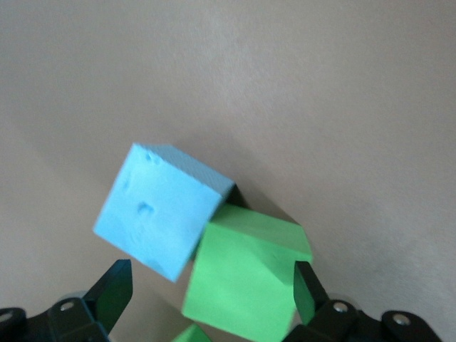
- Which way is the light blue block from the gripper, left or right?
- Left.
- camera image wise should i go up or down to be aiming at the light blue block
- Up.
